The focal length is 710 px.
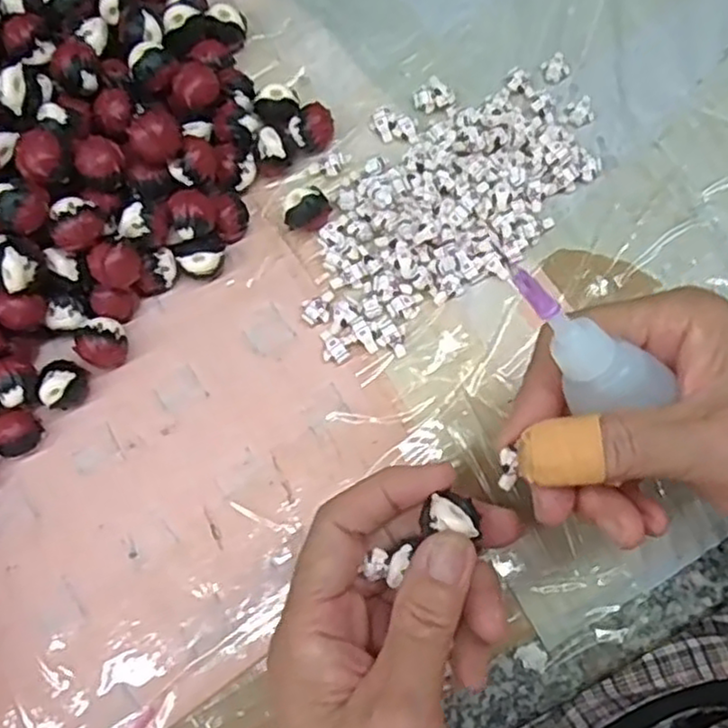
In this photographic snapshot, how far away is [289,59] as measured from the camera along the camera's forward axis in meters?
0.351

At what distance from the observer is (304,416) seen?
29.9 centimetres

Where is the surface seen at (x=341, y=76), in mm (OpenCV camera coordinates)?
(-11, -139, 349)

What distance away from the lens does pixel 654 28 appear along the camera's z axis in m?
0.347

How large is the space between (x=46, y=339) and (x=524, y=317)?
0.679 ft

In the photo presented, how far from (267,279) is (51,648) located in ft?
0.564

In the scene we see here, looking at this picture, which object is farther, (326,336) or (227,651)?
(326,336)

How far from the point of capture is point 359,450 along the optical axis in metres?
0.293

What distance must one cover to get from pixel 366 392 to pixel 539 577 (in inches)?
4.04

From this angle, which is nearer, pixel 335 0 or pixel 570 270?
pixel 570 270

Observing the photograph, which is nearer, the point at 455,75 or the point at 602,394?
the point at 602,394

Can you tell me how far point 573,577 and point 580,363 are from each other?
112 mm

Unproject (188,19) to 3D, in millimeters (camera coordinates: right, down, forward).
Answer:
(-79, -155, 330)

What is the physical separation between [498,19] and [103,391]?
0.259m

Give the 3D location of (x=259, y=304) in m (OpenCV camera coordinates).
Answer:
(-0.046, -0.026, 0.317)

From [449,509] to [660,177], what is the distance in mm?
199

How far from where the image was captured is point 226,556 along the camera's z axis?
284 millimetres

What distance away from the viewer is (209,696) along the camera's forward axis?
26.9 cm

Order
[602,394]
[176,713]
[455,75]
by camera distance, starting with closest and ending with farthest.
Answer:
[602,394] → [176,713] → [455,75]

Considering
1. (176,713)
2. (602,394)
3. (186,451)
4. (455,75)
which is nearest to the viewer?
(602,394)

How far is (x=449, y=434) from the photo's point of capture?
0.293 metres

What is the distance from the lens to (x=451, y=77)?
0.344 m

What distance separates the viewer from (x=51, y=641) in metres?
0.279
